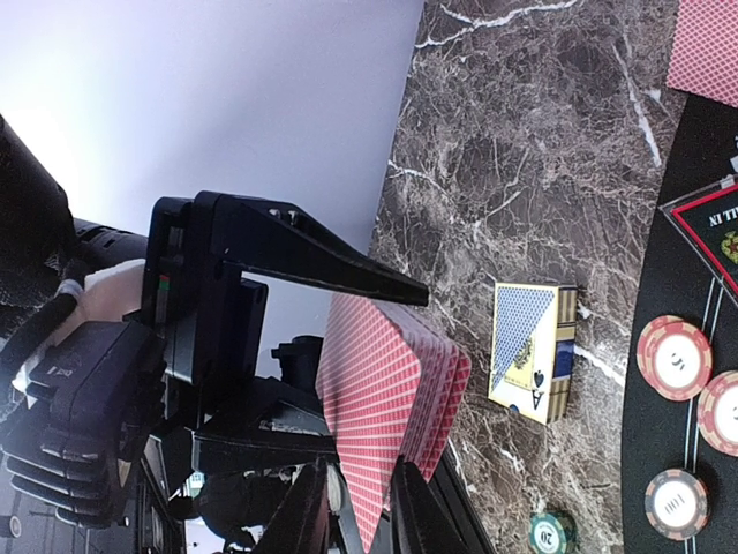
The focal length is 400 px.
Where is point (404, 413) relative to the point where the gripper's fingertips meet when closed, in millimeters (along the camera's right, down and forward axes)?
(12, -15, 9)

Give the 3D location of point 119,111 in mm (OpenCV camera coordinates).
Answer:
(-315, -219, 424)

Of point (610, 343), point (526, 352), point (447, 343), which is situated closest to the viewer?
point (447, 343)

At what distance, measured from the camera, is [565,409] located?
23.0cm

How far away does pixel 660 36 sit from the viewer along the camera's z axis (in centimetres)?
14.7

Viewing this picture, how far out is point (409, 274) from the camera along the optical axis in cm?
46.4

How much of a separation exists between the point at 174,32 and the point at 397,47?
29.5 centimetres

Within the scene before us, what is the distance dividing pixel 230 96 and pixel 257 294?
38.9cm

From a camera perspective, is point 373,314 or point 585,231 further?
point 585,231

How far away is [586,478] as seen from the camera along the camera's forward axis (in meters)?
0.205

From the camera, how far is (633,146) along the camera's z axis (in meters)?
0.180

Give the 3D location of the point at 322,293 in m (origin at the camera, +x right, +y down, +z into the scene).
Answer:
(-0.059, 0.026, 0.650)

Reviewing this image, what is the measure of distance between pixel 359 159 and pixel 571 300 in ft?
1.311

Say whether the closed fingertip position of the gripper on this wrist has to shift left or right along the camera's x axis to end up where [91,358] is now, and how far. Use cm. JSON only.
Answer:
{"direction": "left", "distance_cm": 6.0}

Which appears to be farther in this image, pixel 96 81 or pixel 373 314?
pixel 96 81

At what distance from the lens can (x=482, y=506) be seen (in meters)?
0.307

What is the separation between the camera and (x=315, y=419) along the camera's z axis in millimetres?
172

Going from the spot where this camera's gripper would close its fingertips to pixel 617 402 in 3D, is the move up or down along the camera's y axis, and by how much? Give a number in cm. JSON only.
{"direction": "down", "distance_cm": 2.1}

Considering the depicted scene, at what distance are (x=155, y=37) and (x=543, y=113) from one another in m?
0.453

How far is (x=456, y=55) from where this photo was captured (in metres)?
0.353

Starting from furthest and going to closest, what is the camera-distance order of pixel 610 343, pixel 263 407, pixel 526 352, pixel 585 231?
pixel 526 352, pixel 585 231, pixel 610 343, pixel 263 407

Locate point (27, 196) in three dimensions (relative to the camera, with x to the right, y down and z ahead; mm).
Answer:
(-126, -31, 112)

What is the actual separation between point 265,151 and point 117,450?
1.624 ft

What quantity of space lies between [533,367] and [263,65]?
0.458 metres

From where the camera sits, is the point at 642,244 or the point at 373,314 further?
the point at 642,244

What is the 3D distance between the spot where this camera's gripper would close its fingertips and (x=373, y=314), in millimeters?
55

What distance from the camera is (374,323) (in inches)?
5.04
